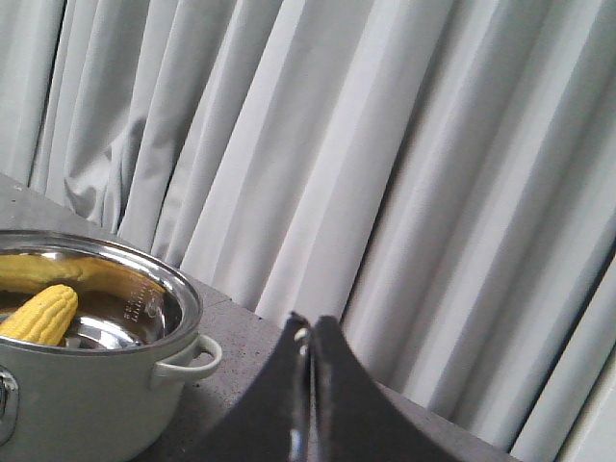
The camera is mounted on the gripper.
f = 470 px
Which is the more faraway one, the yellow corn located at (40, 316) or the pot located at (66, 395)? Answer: the yellow corn
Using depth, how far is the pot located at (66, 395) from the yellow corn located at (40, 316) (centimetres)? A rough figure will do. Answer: 12cm
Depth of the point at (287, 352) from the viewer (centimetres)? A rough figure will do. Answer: 9cm
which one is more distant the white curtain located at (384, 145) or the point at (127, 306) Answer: the white curtain located at (384, 145)
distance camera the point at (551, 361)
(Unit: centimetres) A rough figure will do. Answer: 68cm
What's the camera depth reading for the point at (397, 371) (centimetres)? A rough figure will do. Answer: 79cm
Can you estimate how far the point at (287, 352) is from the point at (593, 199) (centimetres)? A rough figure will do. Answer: 69cm
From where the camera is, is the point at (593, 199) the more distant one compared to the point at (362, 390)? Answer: yes
